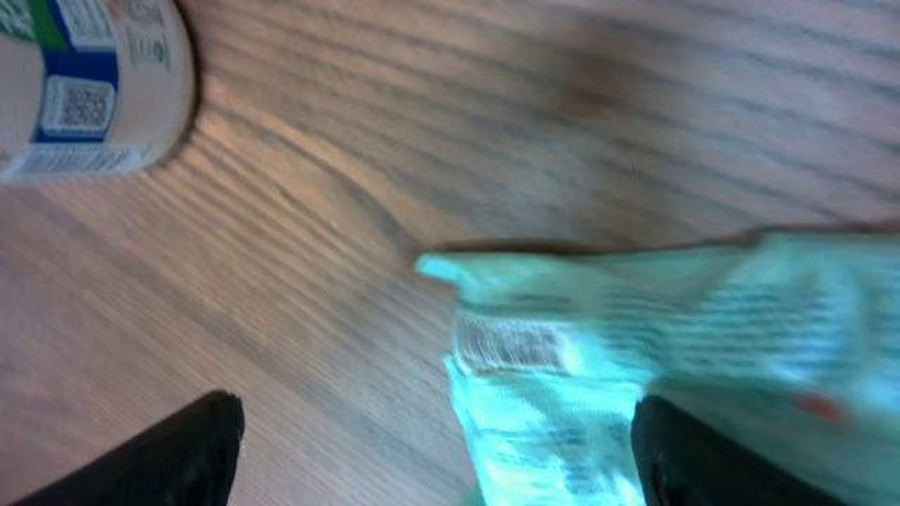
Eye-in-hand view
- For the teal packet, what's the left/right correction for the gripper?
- Seen from the wrist camera, the teal packet is offset from the fingertips by 2.7 in to the right.
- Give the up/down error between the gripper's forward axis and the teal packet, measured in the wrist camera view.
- In the gripper frame, the vertical correction needed to align with the teal packet is 0.6 in up.
